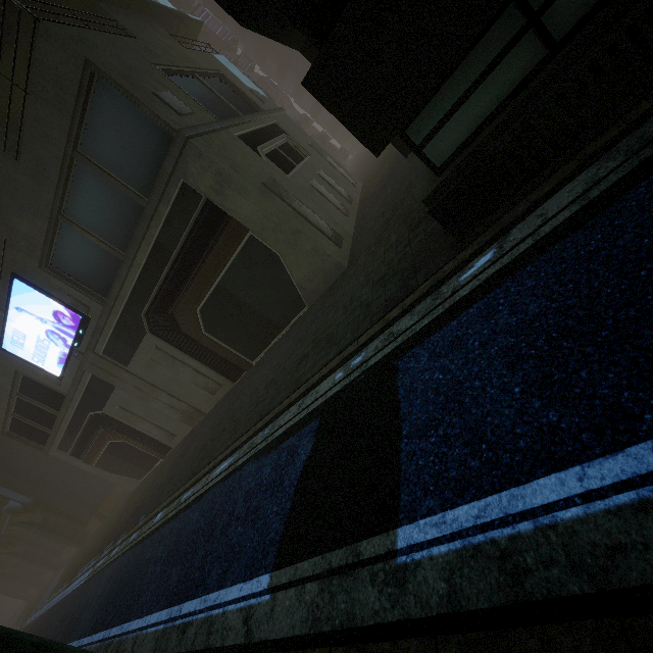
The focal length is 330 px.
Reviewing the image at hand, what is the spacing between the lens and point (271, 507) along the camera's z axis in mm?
5652

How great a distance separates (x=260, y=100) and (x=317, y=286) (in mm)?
12108

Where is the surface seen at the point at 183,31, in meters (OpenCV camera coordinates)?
(-7.19, -14.81, 16.38)

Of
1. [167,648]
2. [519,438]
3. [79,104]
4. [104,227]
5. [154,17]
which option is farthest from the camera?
[154,17]

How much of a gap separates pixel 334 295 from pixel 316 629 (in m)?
8.09

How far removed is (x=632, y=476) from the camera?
2084 millimetres

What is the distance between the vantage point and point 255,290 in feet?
39.9

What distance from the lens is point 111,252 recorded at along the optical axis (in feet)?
39.6

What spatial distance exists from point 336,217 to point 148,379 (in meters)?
11.8

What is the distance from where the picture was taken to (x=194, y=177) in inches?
393

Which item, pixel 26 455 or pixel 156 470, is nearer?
pixel 156 470

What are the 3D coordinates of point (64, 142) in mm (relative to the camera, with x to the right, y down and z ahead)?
(-7915, -5570, 9875)

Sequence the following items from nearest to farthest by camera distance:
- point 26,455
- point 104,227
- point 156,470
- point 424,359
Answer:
point 424,359 → point 104,227 → point 156,470 → point 26,455

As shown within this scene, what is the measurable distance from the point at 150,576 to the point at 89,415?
1325 cm

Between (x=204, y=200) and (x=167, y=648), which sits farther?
(x=204, y=200)

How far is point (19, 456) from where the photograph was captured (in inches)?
1029

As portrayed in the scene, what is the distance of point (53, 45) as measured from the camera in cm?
847

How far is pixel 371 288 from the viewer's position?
791cm

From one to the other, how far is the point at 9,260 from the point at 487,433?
17.4m

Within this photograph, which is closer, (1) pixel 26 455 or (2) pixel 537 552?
(2) pixel 537 552

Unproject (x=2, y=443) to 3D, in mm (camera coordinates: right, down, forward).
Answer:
(-25704, 9270, 25906)

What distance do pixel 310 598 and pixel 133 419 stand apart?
18038 millimetres

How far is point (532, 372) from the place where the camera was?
310 centimetres
